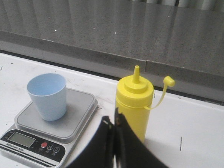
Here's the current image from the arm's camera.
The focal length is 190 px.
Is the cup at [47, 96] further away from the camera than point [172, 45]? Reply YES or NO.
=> NO
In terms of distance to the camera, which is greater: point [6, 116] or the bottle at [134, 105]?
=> The farther one is point [6, 116].
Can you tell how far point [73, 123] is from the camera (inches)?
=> Approximately 15.7 in.
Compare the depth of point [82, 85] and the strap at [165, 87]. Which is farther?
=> That's point [82, 85].
